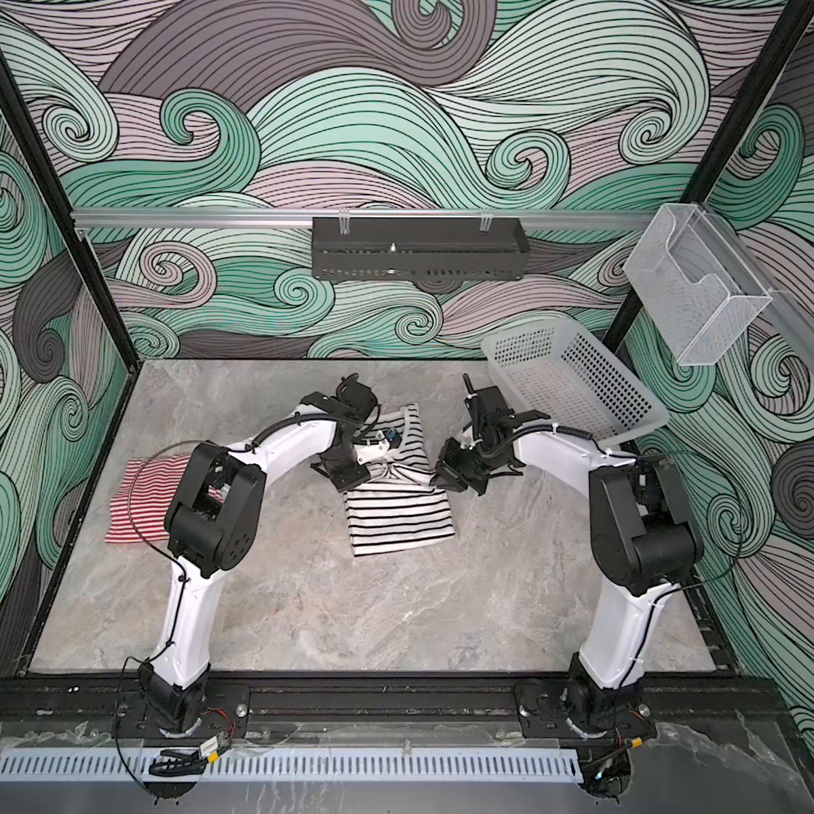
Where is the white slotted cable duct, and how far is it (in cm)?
(112, 766), 70.8 cm
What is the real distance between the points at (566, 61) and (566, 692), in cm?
95.2
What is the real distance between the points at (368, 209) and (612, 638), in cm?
81.4
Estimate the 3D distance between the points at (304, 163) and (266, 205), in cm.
11.0
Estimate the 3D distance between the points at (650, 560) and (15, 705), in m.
0.919
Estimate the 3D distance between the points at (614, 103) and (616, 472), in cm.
67.9
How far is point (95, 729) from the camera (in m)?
0.733
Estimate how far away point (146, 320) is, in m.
1.189
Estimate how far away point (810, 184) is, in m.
0.729
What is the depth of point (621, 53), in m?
0.768
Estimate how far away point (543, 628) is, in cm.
83.1
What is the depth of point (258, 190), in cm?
94.8
